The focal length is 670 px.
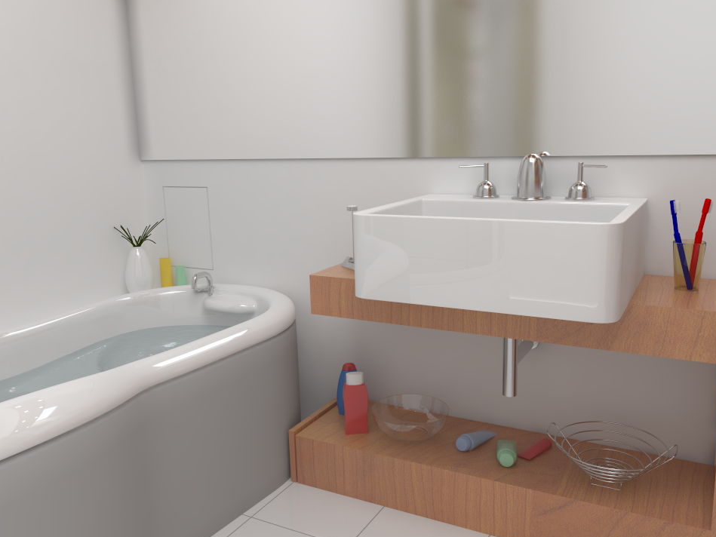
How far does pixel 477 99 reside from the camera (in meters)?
2.03

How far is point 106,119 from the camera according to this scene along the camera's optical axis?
8.48ft

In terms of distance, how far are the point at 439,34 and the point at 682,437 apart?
1391mm

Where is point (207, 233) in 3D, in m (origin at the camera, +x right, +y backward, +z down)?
(-0.60, -2.66, -0.14)

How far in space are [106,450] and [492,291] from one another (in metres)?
0.93

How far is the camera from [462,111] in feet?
6.77

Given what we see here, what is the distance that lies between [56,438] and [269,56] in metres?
1.54

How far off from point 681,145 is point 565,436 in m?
0.94

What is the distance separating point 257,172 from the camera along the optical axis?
2.49m

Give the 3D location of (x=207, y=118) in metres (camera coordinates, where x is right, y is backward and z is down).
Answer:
(-0.58, -2.54, -0.57)

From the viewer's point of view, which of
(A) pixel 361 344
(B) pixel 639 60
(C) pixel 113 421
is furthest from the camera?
(A) pixel 361 344

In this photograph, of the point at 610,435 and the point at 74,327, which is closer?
the point at 610,435

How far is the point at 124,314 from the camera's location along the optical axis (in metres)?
2.42

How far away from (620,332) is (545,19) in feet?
2.98

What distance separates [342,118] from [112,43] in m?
1.02

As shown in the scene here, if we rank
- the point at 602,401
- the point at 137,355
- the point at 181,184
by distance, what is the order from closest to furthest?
the point at 602,401 → the point at 137,355 → the point at 181,184

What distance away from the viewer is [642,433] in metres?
2.00

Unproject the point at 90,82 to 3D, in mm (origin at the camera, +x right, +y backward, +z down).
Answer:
(-1009, -2504, -701)

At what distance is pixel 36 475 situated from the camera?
4.06 ft

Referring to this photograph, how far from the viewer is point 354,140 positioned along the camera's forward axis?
7.41 ft

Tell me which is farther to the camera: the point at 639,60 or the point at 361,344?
the point at 361,344

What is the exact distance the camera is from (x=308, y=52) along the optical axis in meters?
2.28

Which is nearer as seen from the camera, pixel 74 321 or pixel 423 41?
pixel 423 41
